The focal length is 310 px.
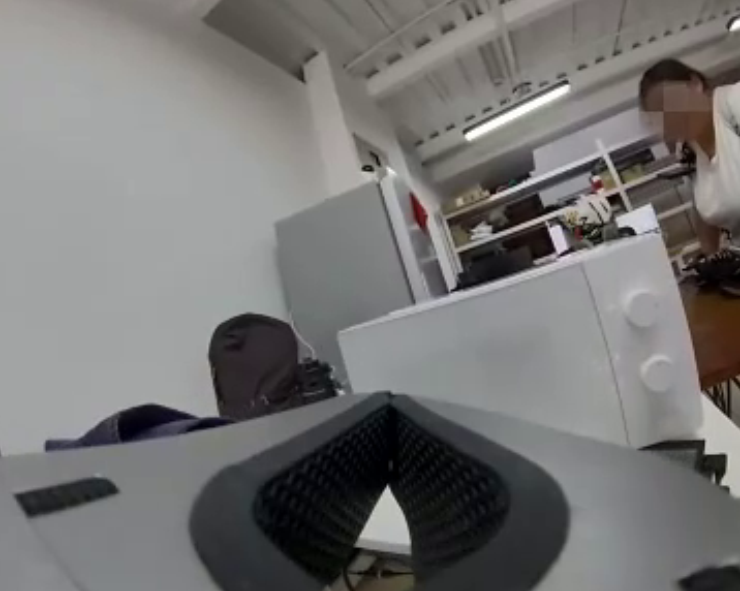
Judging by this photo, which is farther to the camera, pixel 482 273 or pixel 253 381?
pixel 482 273

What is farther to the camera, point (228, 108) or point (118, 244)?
point (228, 108)

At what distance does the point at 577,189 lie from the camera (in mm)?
3206

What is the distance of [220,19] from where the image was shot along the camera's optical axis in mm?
1341

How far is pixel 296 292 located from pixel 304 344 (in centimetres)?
20.7

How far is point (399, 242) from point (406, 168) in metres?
1.71

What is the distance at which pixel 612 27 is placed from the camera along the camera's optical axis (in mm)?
1834

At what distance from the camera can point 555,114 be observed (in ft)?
9.87

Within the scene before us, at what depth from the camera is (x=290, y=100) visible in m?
1.71

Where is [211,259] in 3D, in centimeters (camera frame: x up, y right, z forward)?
(11.8, -58.8, 109.3)

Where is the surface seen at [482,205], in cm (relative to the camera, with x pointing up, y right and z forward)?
(100.8, 129.8, 331.5)

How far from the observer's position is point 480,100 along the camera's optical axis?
2931mm

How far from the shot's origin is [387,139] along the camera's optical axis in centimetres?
231.4

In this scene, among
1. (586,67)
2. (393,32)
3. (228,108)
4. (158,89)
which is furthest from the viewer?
(586,67)

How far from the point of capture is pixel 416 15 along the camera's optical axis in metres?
1.64

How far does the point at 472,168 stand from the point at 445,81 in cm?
142.3

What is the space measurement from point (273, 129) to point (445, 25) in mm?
1619

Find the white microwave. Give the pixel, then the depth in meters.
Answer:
(526,348), 0.347 meters
